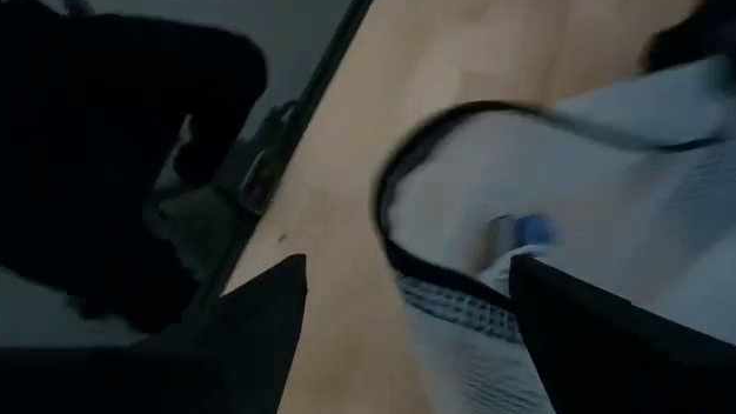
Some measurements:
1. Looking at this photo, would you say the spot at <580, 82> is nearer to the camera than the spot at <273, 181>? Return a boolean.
False
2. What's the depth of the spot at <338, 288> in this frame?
30.7 centimetres.
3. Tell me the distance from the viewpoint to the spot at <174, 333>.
6.4 centimetres.
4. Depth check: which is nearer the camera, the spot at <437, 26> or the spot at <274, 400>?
The spot at <274, 400>.
